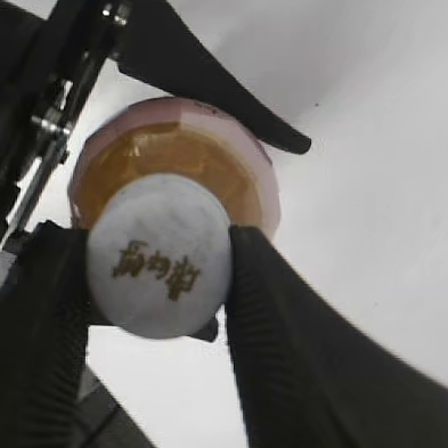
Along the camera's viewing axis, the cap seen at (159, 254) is 10.8 cm out.
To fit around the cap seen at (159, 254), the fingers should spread 2.8 cm.
